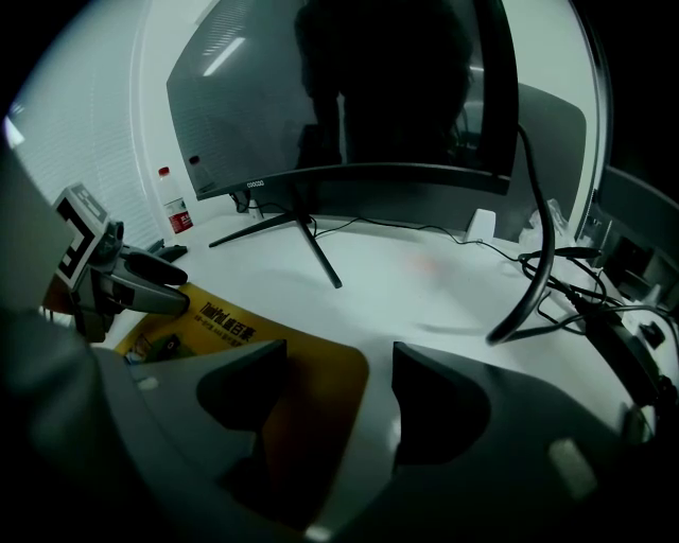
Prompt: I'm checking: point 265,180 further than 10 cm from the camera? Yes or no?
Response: yes

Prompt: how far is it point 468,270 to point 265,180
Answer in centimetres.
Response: about 29.5 cm

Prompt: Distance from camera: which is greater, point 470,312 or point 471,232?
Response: point 471,232

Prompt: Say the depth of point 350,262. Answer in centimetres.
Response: about 20.4 cm

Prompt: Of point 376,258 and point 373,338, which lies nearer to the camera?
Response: point 373,338

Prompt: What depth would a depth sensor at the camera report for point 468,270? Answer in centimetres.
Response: about 16.5 cm

